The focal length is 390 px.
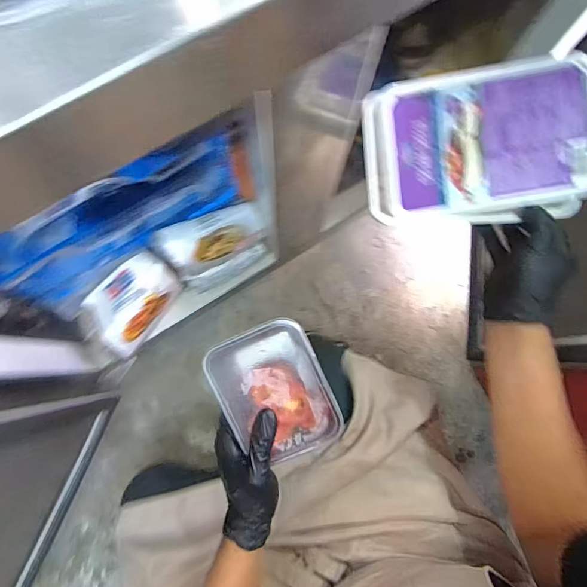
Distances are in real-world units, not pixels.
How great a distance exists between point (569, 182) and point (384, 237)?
531mm

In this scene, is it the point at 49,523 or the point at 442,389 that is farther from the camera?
the point at 442,389

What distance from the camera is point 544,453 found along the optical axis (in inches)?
15.78

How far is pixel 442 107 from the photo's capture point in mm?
442

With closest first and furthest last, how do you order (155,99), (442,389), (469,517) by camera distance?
(155,99), (469,517), (442,389)

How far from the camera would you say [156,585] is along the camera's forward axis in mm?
533

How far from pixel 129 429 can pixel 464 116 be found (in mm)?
864

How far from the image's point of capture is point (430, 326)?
955 mm

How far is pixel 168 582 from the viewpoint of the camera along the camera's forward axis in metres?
0.535

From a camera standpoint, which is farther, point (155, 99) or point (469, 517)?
point (469, 517)

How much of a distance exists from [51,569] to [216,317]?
0.625 m

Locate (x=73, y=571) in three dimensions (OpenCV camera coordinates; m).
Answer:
(-0.466, 0.587, 0.832)

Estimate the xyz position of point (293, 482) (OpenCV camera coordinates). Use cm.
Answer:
(0.0, 25.1, 52.3)

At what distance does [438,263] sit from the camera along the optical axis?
95.3 centimetres

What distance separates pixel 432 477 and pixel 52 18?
22.90 inches

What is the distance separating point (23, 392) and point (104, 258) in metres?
0.218

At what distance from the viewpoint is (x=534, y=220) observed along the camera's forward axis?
427 millimetres

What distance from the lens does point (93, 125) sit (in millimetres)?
454

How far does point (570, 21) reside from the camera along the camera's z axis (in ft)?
1.752

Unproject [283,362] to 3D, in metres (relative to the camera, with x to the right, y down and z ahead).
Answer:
(-0.010, 0.068, 0.388)

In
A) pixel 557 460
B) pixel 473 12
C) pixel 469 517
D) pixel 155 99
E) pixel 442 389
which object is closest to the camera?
pixel 557 460

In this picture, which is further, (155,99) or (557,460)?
(155,99)

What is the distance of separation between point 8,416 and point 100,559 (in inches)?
20.06
